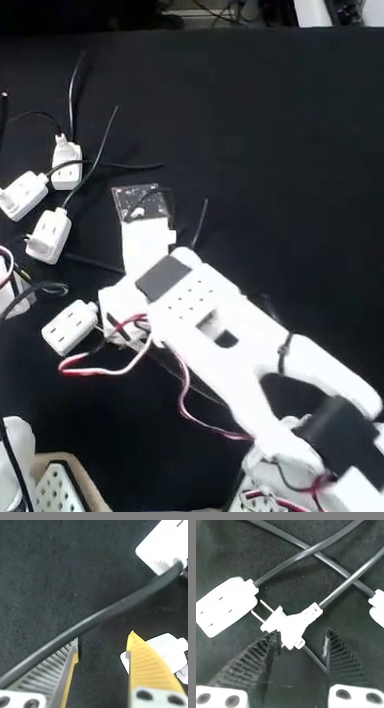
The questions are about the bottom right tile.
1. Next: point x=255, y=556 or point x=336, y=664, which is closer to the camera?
point x=336, y=664
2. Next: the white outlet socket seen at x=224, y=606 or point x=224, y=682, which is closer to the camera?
point x=224, y=682
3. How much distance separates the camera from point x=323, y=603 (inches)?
about 5.6 inches
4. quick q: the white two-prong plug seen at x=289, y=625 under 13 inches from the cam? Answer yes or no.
yes
